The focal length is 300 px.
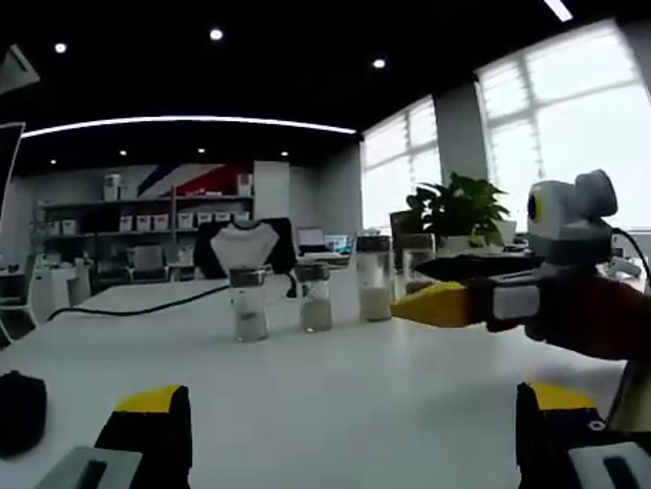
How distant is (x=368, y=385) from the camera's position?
0.715ft

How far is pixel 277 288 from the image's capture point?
0.835 meters

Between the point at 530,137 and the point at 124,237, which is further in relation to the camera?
the point at 124,237

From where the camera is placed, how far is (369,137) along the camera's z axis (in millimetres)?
4430

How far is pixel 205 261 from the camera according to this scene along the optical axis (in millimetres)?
1264

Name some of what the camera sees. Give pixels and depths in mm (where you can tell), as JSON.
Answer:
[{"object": "potted plant", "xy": [460, 210], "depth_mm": 971}, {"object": "white table", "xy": [361, 388], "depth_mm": 213}, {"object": "black cable", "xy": [133, 312]}, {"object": "bottle", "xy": [248, 305], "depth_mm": 346}]

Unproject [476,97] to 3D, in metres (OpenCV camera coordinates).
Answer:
(1.487, -1.519, 2.501)

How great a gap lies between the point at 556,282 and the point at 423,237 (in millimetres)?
307

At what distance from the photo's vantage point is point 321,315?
1.257 feet

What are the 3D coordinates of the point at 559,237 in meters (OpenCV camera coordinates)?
(0.160, -0.007, 0.161)

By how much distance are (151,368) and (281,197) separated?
533.3 centimetres

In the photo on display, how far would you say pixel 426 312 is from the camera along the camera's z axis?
0.168 meters

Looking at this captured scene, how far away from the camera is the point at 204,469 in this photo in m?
0.113

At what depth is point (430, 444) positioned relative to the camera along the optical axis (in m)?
0.131

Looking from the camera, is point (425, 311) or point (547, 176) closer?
point (425, 311)

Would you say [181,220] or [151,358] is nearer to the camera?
[151,358]

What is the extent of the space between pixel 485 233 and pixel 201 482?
3.569 ft

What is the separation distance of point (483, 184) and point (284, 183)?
4857 mm
